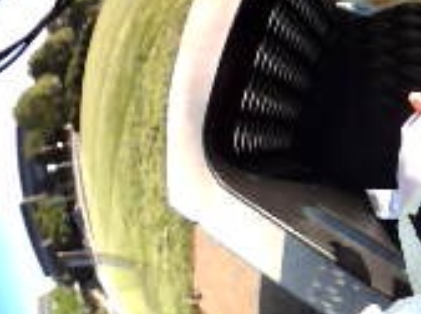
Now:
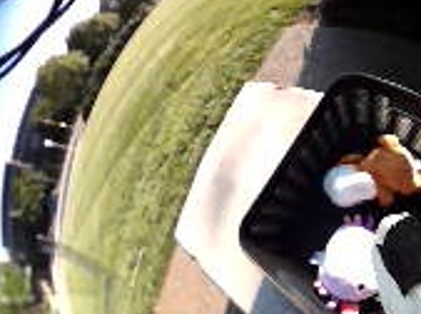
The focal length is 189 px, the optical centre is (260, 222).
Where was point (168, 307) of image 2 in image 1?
[205, 279]
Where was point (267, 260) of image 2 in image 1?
[277, 196]
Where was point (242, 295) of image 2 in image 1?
[263, 257]
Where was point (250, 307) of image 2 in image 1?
[280, 270]
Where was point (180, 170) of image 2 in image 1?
hidden
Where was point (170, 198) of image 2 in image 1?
hidden
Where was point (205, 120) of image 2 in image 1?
hidden
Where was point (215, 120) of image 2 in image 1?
hidden
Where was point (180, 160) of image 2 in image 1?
hidden
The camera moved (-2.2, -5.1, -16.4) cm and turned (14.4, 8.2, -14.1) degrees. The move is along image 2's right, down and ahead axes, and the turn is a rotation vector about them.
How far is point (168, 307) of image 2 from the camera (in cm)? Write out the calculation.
In image 1: (205, 279)
Lens distortion: too large to triangulate
Estimated depth ≈ 154.8 cm
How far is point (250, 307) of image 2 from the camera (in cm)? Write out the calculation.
In image 1: (280, 270)
Lens distortion: too large to triangulate
Estimated depth ≈ 47.8 cm
